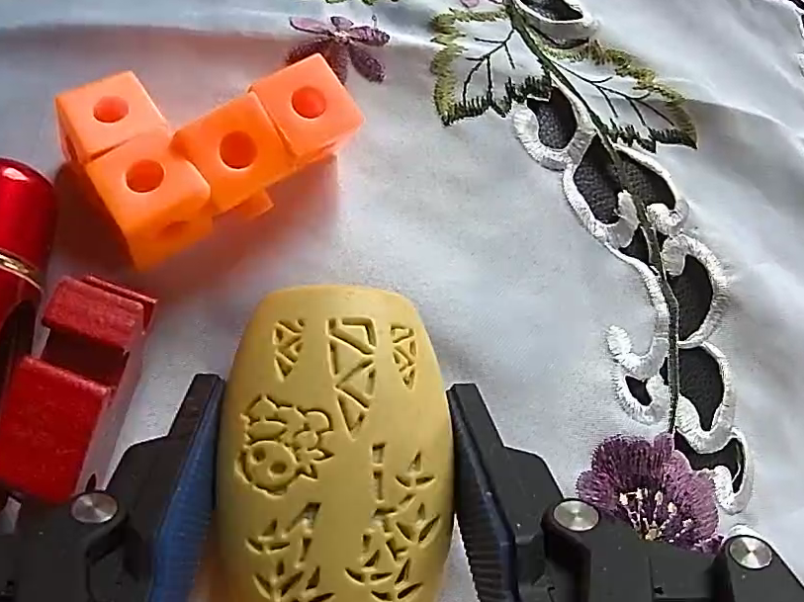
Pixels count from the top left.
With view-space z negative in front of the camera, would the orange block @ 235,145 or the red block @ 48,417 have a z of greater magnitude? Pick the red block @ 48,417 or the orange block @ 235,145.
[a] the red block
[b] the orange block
b
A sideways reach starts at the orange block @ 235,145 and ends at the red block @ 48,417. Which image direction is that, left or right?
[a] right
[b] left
b
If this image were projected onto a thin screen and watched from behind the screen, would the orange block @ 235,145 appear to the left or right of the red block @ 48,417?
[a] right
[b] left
b
